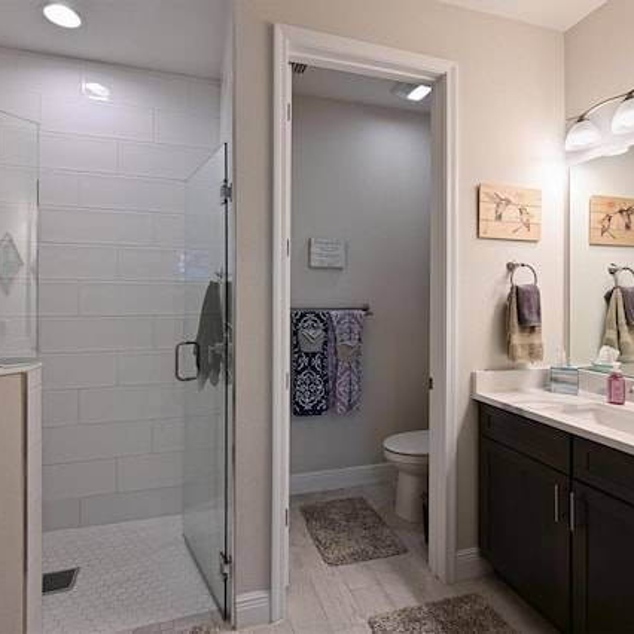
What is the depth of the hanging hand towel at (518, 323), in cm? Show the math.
Edge pixels: (521, 284), (526, 363)
Actual span ≈ 37.9 cm
Apparent span = sqrt((526 - 521)^2 + (363 - 284)^2) = 79 px
Focal length ≈ 420 px
Depth = focal length * actual span / apparent span = 420 * 37.9 / 79 = 201.5 cm
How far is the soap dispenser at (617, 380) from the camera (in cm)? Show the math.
Edge pixels: (617, 361), (616, 404)
Actual span ≈ 18.4 cm
Apparent span = sqrt((617 - 616)^2 + (404 - 361)^2) = 43 px
Depth = focal length * actual span / apparent span = 420 * 18.4 / 43 = 179.7 cm
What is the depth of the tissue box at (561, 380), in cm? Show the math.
Edge pixels: (547, 380), (578, 380)
Actual span ≈ 15.0 cm
Apparent span = 578 - 547 = 31 px
Depth = focal length * actual span / apparent span = 420 * 15.0 / 31 = 203.2 cm
